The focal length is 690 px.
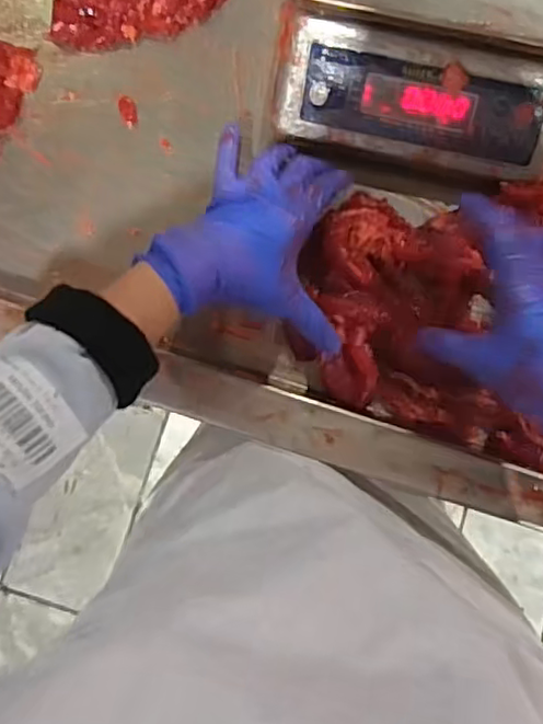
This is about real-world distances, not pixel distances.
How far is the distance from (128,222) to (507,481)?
354 mm

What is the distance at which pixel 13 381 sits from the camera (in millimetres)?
385

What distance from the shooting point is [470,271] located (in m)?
0.519

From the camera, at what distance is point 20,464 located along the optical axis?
1.236 feet

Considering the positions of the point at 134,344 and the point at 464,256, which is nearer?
the point at 134,344

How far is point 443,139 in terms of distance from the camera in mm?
515

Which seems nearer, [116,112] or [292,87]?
[292,87]

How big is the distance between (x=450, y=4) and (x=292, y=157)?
15.8 cm

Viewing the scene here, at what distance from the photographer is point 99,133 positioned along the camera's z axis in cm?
56.4

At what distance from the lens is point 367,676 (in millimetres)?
214

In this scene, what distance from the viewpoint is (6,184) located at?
1.865 ft

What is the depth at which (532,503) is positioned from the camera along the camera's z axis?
0.501m

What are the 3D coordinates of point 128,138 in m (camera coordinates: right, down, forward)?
(-0.118, -0.186, 0.565)

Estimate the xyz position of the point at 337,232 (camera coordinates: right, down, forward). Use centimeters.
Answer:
(5.0, -9.9, 51.4)

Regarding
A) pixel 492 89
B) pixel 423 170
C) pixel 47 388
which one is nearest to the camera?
pixel 47 388

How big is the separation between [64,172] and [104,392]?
24.2 cm

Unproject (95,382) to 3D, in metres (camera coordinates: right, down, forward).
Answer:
(-0.098, 0.010, 0.402)

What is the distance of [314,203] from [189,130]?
0.490 feet

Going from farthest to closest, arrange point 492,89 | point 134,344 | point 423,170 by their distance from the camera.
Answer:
point 423,170 → point 492,89 → point 134,344

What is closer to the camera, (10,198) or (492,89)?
(492,89)

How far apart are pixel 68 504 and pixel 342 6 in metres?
1.183

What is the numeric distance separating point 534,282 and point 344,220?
0.152m

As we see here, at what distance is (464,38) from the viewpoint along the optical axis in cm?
46.4
